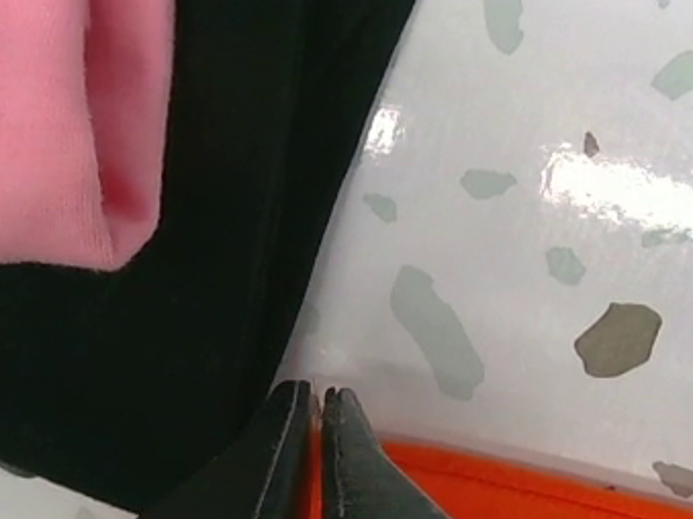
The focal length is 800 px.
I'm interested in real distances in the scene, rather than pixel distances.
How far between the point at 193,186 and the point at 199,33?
0.026m

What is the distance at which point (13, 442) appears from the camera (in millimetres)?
154

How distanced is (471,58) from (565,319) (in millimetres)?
59

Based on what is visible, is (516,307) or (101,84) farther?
(516,307)

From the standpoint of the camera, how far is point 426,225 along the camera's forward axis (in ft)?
0.570

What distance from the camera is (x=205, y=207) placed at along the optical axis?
14.4cm

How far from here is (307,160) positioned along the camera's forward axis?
0.539 ft

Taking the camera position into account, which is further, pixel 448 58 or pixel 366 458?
pixel 448 58

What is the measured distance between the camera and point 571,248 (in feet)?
0.555

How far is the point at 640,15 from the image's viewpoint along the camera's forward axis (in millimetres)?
162

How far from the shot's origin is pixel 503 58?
0.550 feet

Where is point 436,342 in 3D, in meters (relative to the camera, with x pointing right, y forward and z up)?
(0.020, 0.176, -0.018)

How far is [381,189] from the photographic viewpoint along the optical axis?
0.174 m

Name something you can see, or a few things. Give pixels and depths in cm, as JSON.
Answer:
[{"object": "black t-shirt", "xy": [244, 82], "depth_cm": 13.9}]

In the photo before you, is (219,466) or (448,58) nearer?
(219,466)

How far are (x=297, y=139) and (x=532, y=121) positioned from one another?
1.97 inches

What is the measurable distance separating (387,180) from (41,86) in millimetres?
82

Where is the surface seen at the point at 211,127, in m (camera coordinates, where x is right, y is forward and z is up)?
(-0.024, 0.140, 0.023)
